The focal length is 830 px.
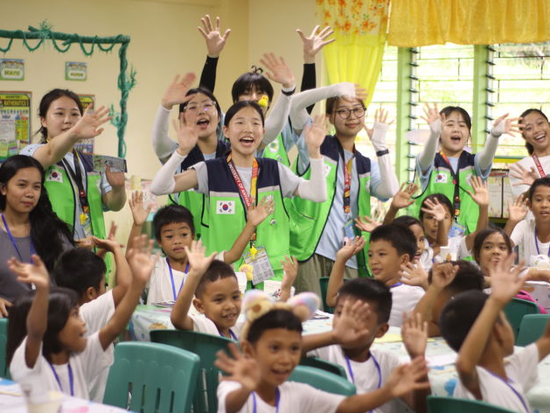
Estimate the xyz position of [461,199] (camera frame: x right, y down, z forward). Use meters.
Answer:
(1.34, -0.05, 5.91)

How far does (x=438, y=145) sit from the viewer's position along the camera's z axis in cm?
639

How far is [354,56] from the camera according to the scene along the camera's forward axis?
27.2 feet

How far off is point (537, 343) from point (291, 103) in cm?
269

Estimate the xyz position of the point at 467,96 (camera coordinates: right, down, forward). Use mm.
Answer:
(1907, -1088, 8168)

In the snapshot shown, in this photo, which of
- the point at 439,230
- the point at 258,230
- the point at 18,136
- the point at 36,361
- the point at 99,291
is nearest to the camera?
the point at 36,361

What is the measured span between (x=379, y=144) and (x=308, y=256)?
0.86m

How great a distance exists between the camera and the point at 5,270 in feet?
12.7

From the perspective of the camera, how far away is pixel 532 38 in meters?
7.44

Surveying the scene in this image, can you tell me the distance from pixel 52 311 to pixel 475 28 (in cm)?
606

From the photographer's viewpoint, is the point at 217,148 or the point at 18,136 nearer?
the point at 217,148

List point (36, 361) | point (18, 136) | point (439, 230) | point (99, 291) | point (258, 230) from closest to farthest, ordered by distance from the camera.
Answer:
point (36, 361) → point (99, 291) → point (258, 230) → point (439, 230) → point (18, 136)

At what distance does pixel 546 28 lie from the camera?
7.39m

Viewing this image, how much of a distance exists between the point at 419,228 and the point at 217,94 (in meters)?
4.67

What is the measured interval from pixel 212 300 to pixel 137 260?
0.68 meters

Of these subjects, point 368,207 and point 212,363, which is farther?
point 368,207

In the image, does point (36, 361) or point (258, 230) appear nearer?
point (36, 361)

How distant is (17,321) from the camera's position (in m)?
2.74

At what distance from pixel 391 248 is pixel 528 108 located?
178 inches

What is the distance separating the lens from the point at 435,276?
10.1ft

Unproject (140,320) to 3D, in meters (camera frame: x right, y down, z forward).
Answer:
(-0.63, 0.53, 3.86)

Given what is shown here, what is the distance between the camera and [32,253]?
392 cm

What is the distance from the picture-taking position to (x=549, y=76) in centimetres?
777
